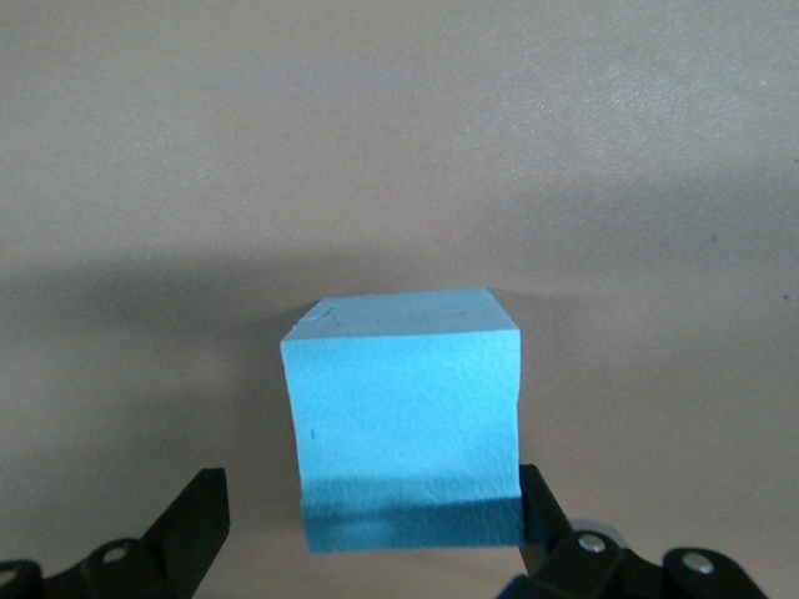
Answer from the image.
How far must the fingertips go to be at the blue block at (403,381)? 6.2 centimeters
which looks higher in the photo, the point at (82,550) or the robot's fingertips the robot's fingertips
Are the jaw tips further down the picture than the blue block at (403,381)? yes
